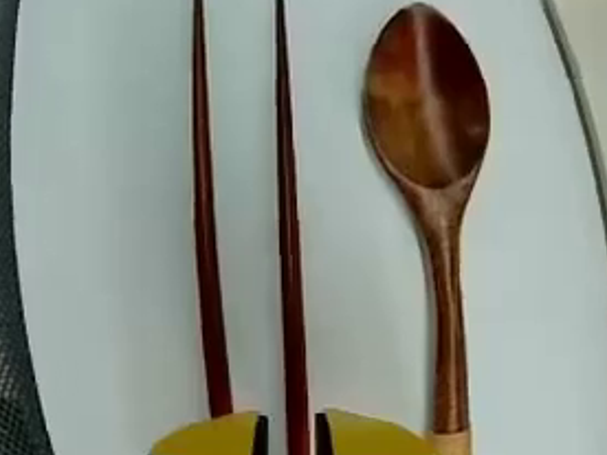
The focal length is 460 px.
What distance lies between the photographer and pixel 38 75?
15.7 centimetres

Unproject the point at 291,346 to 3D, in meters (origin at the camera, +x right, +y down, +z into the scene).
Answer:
(-0.003, 0.035, 0.134)

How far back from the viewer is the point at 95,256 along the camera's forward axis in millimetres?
143

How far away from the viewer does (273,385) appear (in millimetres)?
134

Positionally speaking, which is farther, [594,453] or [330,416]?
[594,453]

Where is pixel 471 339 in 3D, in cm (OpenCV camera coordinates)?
(5.1, 3.4, 13.3)

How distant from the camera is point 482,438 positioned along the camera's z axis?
12.8 cm

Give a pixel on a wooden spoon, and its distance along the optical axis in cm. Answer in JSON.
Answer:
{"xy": [432, 165], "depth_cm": 13.2}

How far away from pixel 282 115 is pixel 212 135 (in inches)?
0.94

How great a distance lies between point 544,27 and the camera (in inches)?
5.85

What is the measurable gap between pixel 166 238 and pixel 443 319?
88mm

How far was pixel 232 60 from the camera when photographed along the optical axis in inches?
5.98

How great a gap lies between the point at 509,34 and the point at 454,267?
8.9 centimetres

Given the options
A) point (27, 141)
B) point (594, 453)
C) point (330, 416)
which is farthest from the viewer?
point (27, 141)

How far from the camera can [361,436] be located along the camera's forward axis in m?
0.095

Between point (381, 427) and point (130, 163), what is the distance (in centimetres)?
11.3

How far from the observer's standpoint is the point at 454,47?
132 millimetres

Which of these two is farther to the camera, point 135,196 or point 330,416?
point 135,196
